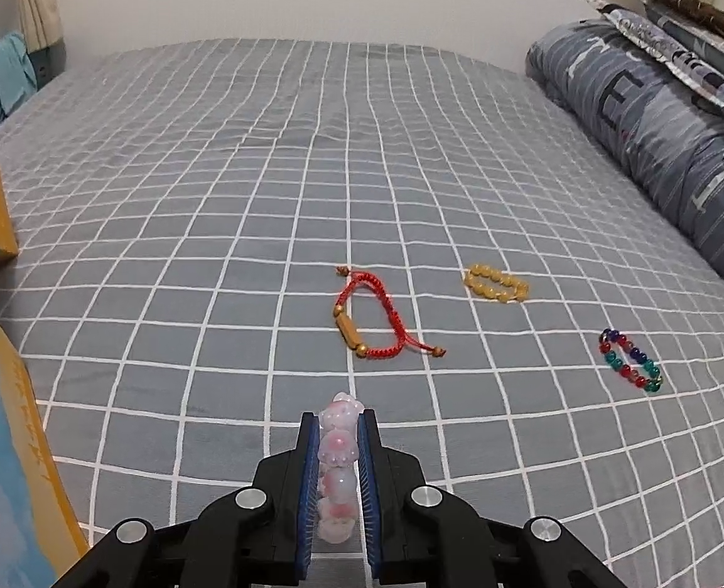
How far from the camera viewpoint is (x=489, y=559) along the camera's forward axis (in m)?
0.057

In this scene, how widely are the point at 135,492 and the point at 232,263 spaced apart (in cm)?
19.5

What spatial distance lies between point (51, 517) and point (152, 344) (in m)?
0.137

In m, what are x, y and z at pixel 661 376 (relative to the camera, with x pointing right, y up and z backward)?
(0.275, -0.065, -0.268)

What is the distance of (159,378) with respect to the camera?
213 mm

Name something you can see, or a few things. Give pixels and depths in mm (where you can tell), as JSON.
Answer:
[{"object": "multicoloured bead bracelet", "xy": [630, 359]}, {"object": "grey checked bed", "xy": [213, 236], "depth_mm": 328}, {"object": "red cord bracelet", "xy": [370, 320]}, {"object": "pale pink beaded bracelet", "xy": [337, 462]}]

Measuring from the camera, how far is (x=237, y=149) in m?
0.484

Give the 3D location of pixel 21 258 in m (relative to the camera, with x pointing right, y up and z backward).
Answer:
(-0.346, 0.049, -0.280)

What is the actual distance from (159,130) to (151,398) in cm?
51.1

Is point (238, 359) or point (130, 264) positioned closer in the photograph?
point (238, 359)

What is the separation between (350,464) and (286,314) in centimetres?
17.2

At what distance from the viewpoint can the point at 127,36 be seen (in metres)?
0.792

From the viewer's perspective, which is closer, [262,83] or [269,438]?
[269,438]

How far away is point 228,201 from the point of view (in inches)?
14.87

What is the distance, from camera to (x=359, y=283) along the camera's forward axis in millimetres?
301

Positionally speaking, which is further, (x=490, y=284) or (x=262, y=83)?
(x=262, y=83)

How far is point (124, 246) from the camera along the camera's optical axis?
305mm

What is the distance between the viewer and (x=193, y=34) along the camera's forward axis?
839mm
